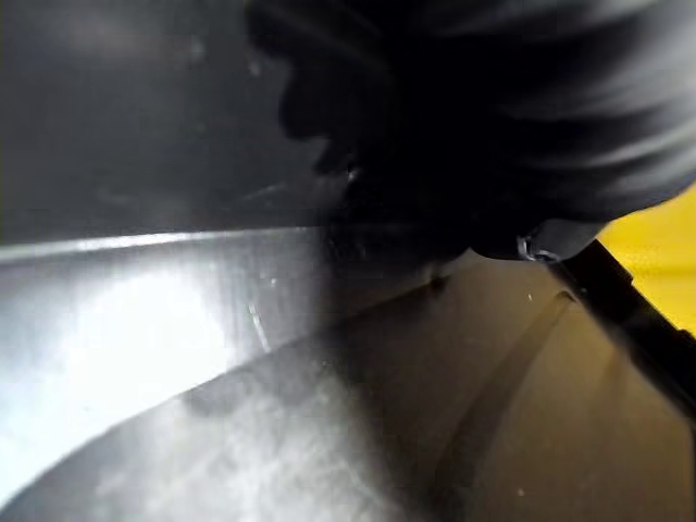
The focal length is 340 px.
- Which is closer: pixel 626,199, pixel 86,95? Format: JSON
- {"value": "pixel 86,95"}
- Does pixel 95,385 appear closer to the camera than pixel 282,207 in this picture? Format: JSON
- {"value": true}
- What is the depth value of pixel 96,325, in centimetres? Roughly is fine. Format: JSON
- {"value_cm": 5}
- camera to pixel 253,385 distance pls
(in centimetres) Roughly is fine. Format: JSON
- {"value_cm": 6}
